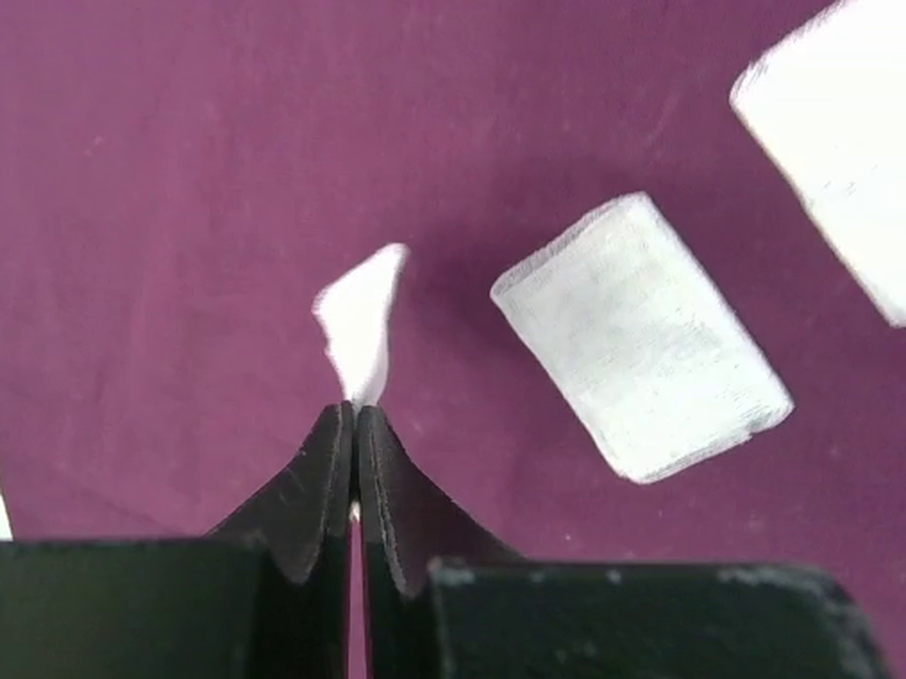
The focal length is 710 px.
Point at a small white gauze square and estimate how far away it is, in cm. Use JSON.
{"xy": [624, 318], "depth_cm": 18.6}
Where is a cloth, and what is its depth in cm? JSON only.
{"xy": [183, 104], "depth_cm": 24.3}
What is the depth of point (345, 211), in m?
0.22
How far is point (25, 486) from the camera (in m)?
0.39
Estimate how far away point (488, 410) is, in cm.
21.7
